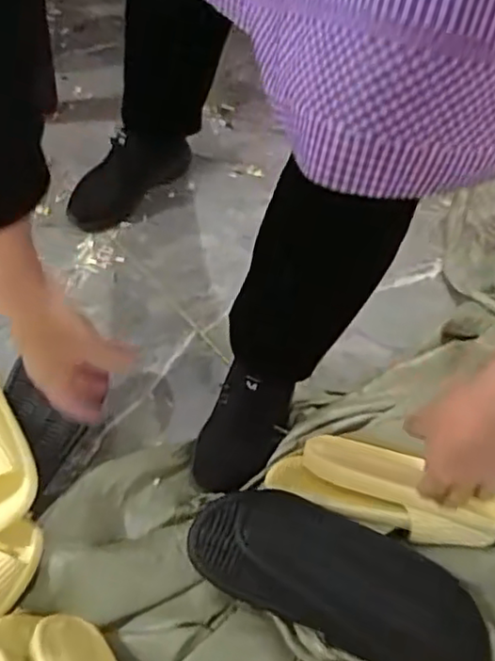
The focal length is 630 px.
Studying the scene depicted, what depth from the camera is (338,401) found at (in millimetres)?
819

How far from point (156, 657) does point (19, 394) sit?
33.5cm

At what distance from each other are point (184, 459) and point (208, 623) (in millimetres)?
212

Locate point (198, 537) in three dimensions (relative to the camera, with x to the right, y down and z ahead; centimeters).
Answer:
(-5.2, 21.8, 64.3)

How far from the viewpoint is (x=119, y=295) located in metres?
0.965

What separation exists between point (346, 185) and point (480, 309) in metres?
0.541

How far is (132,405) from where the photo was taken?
83.5cm

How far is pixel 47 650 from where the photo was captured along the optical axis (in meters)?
0.556

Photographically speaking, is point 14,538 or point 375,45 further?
point 14,538

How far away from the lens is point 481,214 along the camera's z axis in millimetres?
1181

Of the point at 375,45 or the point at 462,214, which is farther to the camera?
the point at 462,214

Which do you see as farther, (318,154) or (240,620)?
(240,620)

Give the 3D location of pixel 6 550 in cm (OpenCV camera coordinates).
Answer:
(-26.1, 23.8, 64.6)

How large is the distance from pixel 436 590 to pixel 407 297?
57.5 centimetres

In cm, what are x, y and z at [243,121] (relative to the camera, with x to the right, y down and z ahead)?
(-1.1, -40.1, 127.8)

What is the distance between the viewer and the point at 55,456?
2.357ft

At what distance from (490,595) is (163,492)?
382 millimetres

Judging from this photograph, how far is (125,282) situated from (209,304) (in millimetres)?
134

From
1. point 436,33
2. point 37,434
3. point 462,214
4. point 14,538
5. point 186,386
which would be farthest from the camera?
point 462,214

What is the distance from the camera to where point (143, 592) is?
65.9 centimetres

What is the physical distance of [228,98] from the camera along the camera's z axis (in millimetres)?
1279

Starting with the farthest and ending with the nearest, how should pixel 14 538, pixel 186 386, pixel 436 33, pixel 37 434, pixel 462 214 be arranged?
pixel 462 214
pixel 186 386
pixel 37 434
pixel 14 538
pixel 436 33

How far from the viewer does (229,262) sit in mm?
1076
